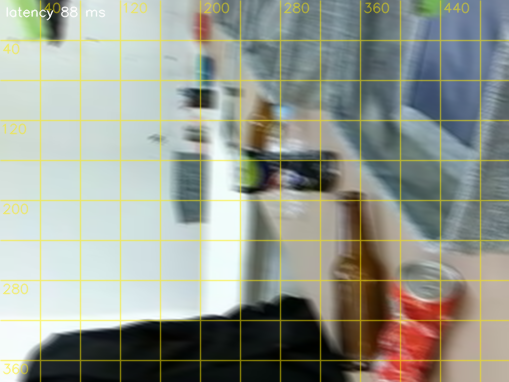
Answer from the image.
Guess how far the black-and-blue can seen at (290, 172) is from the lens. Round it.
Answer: 0.79 meters
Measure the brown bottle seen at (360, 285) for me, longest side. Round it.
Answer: 0.20 meters
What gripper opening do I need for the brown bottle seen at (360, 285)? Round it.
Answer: 0.05 meters
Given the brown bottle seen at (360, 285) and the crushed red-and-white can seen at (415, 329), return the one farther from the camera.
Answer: the brown bottle
